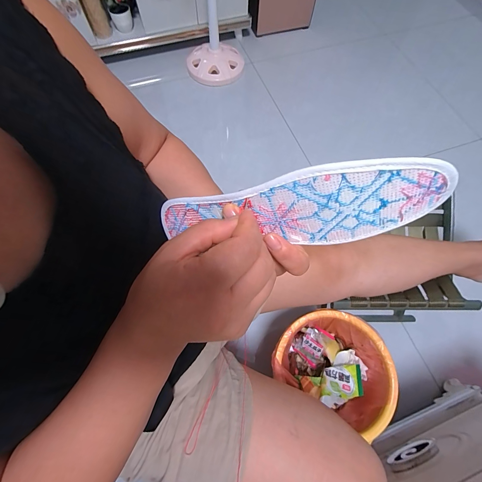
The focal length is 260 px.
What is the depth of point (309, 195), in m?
0.211
